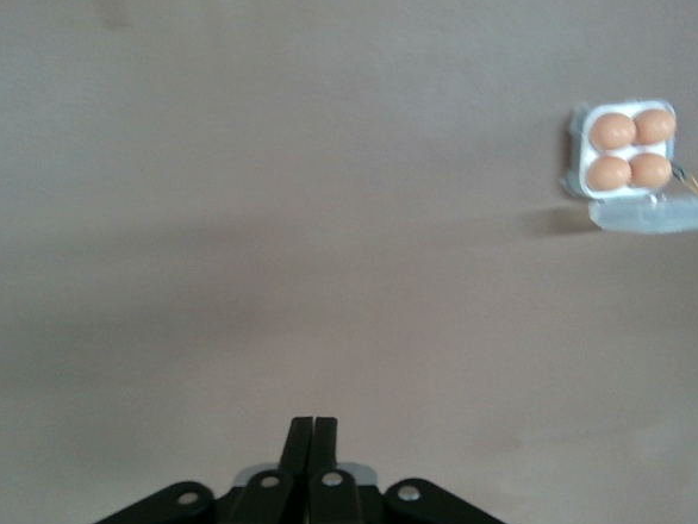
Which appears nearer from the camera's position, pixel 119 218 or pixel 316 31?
pixel 316 31

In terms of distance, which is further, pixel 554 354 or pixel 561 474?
pixel 561 474

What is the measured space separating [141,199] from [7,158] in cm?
14.1

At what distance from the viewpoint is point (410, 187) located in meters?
0.532

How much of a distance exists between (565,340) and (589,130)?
0.268m

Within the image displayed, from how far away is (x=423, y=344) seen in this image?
23.20 inches

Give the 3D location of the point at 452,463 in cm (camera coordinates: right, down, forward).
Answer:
(14.5, 28.5, 64.4)

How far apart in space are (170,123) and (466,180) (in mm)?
333

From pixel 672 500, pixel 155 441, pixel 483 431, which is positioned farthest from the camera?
pixel 672 500

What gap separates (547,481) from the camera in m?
0.667

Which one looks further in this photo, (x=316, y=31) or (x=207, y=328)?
(x=207, y=328)

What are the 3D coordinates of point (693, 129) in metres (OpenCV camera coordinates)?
(0.404, -0.156, 0.543)

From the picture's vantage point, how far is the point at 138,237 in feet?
1.704

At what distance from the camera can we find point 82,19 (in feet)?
1.496

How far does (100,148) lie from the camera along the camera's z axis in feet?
1.607

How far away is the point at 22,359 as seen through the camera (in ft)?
1.793

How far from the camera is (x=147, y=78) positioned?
1.560 feet

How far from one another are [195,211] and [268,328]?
6.42 inches

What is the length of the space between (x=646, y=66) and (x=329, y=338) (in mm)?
479

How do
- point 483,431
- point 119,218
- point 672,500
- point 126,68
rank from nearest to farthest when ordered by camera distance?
point 126,68 → point 119,218 → point 483,431 → point 672,500

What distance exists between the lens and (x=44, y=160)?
48.8cm

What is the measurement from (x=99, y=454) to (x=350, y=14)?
24.16 inches

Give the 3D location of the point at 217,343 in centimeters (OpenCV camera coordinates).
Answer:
(-16.2, 10.0, 56.4)
